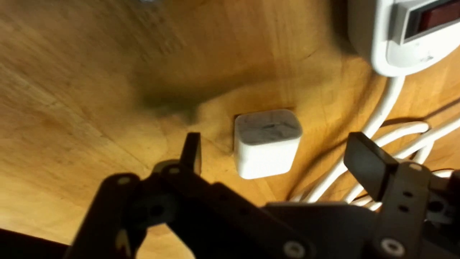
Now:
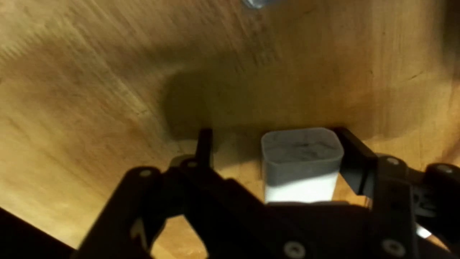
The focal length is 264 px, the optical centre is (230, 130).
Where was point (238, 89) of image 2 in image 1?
[149, 76]
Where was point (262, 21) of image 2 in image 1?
[158, 13]
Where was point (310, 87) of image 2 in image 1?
[219, 70]
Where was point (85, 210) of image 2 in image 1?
[17, 198]
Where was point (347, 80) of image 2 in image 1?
[251, 61]
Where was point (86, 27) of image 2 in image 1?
out of view
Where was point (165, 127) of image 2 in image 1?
[82, 116]
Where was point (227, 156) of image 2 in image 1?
[152, 135]
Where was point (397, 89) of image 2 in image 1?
[296, 67]
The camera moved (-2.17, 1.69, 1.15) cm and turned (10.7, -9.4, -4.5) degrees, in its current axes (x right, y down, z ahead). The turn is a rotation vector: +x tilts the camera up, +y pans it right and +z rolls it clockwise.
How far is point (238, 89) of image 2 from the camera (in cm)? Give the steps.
Match in image 1: (149, 76)
Lens distortion: small
With the camera's turn undone = (149, 76) rotated by (-10.7, 9.4, 4.5) degrees = (198, 123)
Disparity in x = 198 - 238 = -40 px
Pixels from centre = 198 - 230 = -32 px
Depth = (focal length × move right - pixels from centre × move ahead) / disparity = (264 × (-2.17) - (-32) × 1.15) / (-40) = (-572.88 - (-36.8)) / (-40) = -536.08 / (-40) = 13.4 cm
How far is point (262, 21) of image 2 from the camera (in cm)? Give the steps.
Match in image 1: (158, 13)
Lens distortion: small
With the camera's turn undone = (158, 13) rotated by (-10.7, 9.4, 4.5) degrees = (213, 67)
Disparity in x = 213 - 262 = -49 px
Pixels from centre = 213 - 230 = -17 px
Depth = (focal length × move right - pixels from centre × move ahead) / disparity = (264 × (-2.17) - (-17) × 1.15) / (-49) = (-572.88 - (-19.55)) / (-49) = -553.33 / (-49) = 11.3 cm
